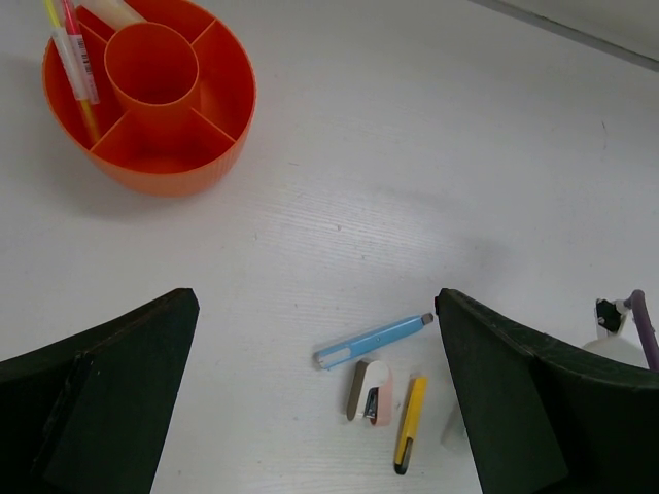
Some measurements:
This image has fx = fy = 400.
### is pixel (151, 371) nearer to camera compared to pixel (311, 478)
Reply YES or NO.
YES

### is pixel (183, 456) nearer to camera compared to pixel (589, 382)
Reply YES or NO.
NO

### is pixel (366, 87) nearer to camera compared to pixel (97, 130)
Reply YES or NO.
NO

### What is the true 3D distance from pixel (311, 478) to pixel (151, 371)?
0.340m

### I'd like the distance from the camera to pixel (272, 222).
0.412m

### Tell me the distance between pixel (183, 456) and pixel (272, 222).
0.233m

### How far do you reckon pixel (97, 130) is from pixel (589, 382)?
0.360m

